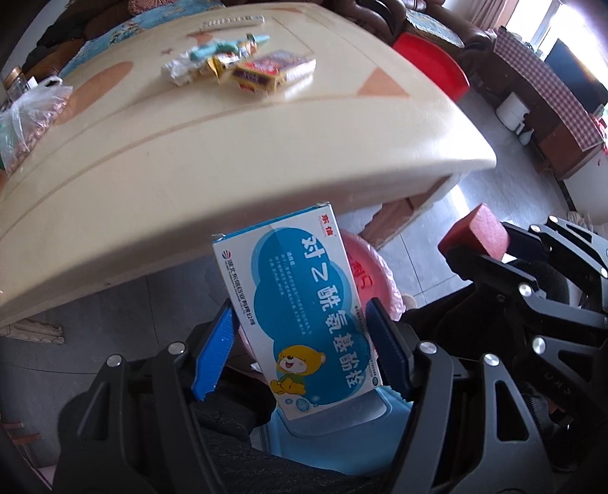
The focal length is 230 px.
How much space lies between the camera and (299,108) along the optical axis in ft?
0.74

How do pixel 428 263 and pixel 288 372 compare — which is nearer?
pixel 288 372

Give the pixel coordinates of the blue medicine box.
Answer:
(299,303)

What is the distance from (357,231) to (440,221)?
35.2cm

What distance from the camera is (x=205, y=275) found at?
0.61 metres

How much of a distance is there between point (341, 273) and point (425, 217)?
780mm

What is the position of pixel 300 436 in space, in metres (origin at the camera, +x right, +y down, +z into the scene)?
(-0.007, 0.375, 0.343)

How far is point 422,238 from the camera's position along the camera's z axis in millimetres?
727

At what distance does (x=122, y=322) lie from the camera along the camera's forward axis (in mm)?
524

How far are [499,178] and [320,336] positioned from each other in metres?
1.47

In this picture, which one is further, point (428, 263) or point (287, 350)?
point (428, 263)

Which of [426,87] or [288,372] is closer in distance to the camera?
[288,372]

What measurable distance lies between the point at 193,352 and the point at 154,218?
0.450 feet

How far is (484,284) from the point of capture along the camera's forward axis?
8.9 centimetres

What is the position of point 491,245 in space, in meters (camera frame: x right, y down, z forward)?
(0.097, 0.001, 0.093)

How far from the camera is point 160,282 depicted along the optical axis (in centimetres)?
58.5

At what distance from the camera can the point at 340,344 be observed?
0.11 metres

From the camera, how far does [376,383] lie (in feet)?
0.37
